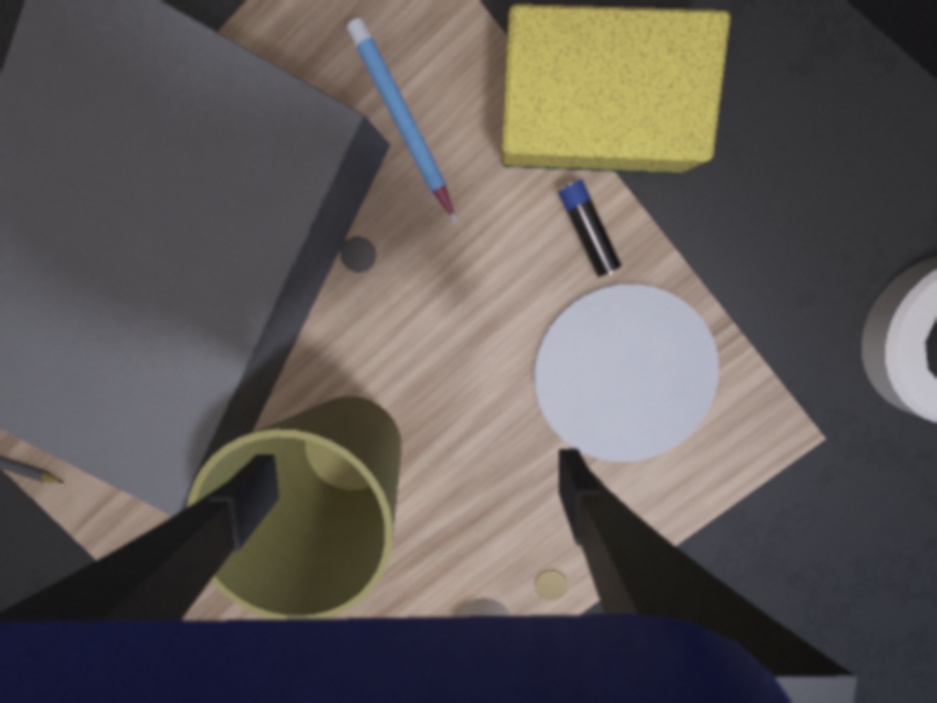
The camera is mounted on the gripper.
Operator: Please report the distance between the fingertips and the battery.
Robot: About 166 mm
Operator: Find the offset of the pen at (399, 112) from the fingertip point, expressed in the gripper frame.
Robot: Left 21 mm; up 135 mm; forward 135 mm
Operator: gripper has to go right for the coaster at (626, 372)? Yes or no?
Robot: Yes
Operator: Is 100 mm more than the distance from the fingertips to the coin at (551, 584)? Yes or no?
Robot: No
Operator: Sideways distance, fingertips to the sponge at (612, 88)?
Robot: Right 78 mm
